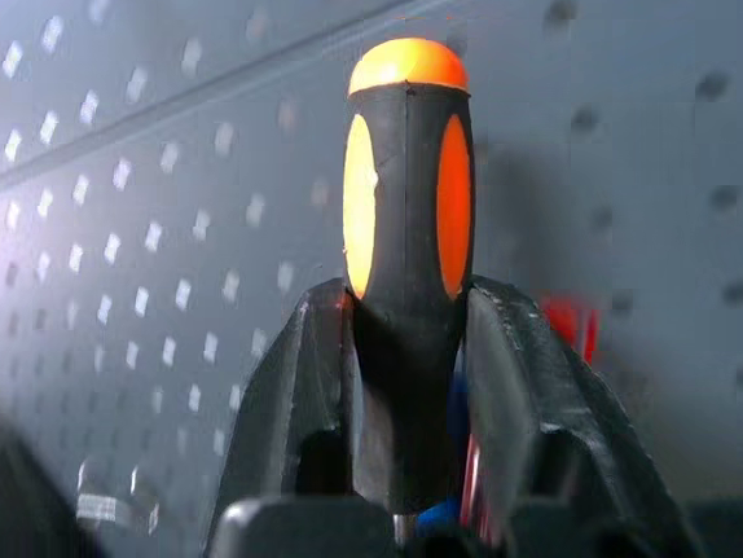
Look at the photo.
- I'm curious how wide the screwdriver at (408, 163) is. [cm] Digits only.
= 2.2
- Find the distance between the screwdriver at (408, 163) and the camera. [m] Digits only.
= 0.084
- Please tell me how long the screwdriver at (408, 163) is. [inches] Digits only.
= 3.5
